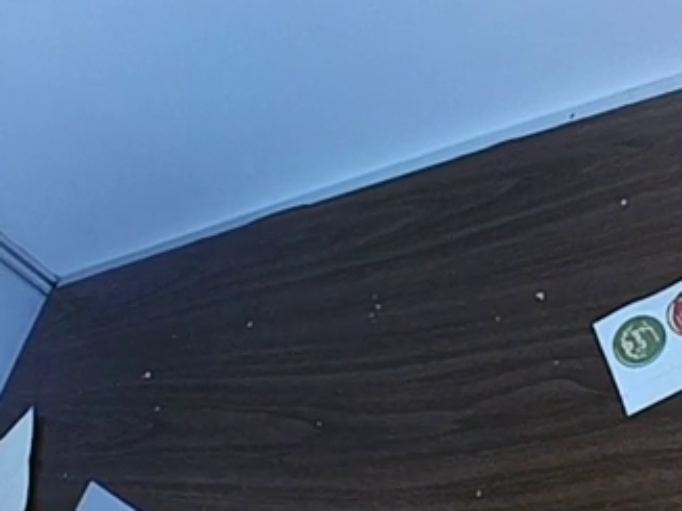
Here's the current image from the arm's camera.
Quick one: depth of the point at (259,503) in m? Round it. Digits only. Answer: 0.49
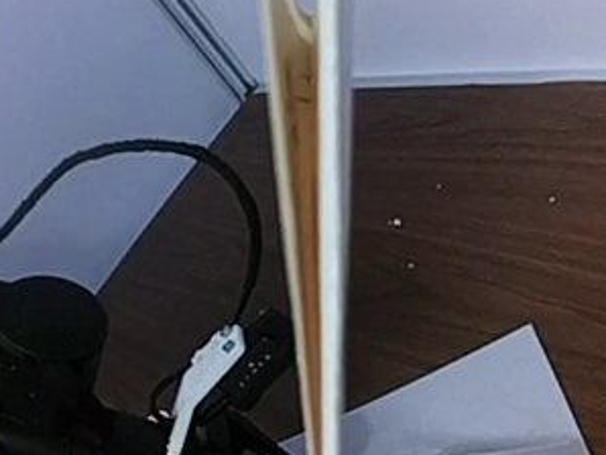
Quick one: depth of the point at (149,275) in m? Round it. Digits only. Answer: 0.75
